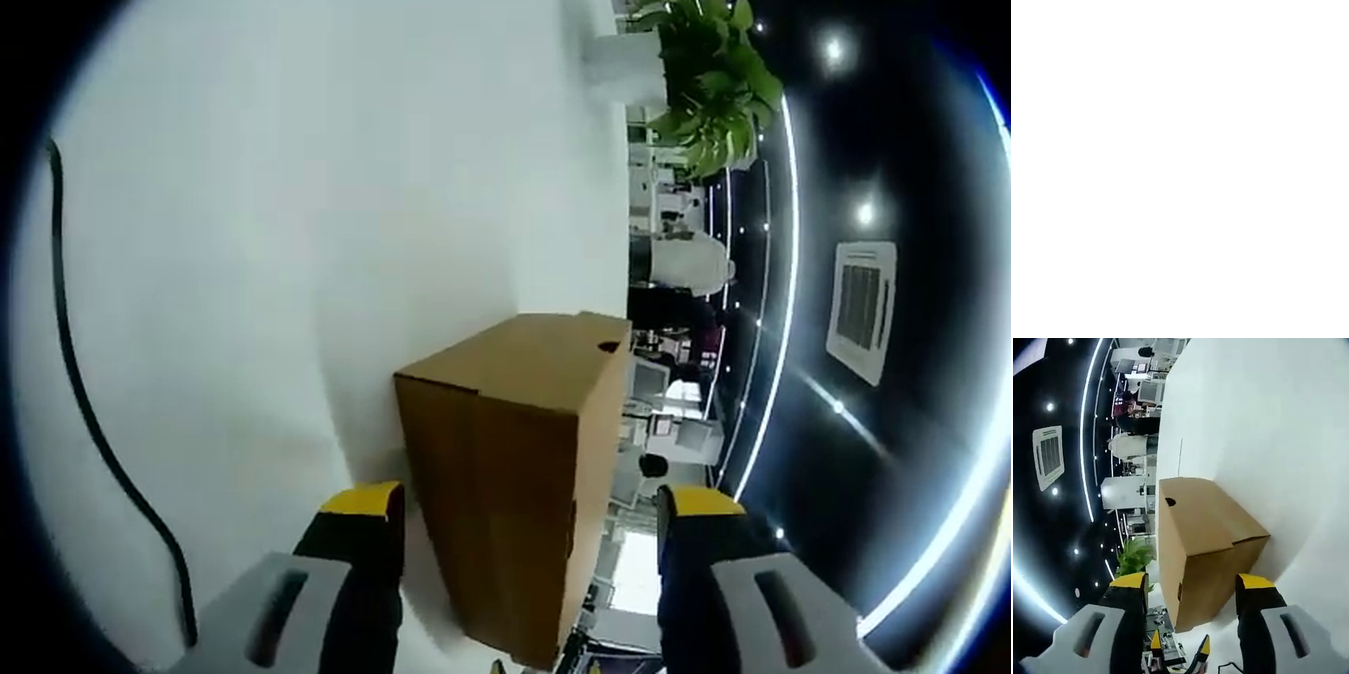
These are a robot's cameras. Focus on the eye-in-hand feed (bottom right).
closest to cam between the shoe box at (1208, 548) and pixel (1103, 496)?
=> the shoe box at (1208, 548)
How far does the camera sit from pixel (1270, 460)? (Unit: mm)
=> 122mm
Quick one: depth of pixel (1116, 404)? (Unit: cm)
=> 246.8cm
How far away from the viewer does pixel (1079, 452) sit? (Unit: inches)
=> 121.8in
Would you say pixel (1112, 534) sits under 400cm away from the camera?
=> nope
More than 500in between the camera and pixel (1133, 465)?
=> nope
